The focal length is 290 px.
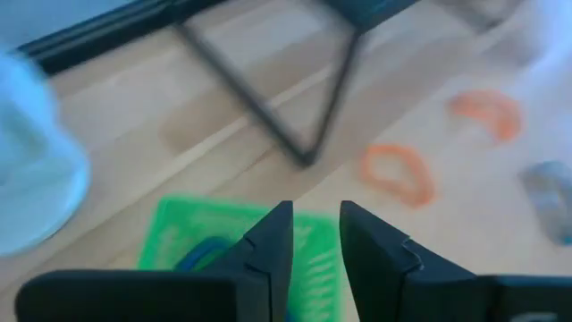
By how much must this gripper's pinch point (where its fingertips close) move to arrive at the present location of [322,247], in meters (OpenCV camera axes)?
(0.012, 0.036, 0.082)

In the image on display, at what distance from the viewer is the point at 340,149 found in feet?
0.868

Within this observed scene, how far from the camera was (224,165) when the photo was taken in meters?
0.248

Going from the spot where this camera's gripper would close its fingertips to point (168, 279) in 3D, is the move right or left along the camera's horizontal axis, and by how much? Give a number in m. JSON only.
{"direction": "left", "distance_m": 0.025}

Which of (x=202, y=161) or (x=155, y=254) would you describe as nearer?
(x=155, y=254)

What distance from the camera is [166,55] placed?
295 millimetres

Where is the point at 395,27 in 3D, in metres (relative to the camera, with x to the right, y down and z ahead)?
(0.129, -0.164, 0.346)

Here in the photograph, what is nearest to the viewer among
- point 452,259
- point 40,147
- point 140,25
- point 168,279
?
point 168,279

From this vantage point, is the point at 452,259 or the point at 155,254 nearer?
the point at 155,254

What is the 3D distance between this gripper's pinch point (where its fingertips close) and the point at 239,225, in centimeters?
9.5

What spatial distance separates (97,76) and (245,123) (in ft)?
0.497

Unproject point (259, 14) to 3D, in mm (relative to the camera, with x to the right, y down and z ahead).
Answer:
(-34, -173, 334)

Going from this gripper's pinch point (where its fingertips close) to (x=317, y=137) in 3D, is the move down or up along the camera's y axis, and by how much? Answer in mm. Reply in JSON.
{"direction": "up", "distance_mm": 44}

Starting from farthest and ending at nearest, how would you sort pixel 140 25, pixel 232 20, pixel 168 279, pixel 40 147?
pixel 232 20 → pixel 140 25 → pixel 40 147 → pixel 168 279

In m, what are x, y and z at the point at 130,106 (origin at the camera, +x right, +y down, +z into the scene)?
(-0.146, -0.052, 0.265)

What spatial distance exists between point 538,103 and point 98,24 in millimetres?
466

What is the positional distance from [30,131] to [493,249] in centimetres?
34.5

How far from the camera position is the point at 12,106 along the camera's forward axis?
161 mm

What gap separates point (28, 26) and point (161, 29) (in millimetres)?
125

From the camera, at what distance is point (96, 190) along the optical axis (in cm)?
22.9

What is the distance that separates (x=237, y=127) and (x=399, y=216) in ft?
0.531

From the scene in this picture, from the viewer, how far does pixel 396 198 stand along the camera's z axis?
24.8 centimetres

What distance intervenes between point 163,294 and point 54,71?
0.328m

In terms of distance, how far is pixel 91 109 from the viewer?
260 mm

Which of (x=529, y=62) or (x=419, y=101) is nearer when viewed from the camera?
(x=419, y=101)

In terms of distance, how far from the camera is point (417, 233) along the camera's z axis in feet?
0.776

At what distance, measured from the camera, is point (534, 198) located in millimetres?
260
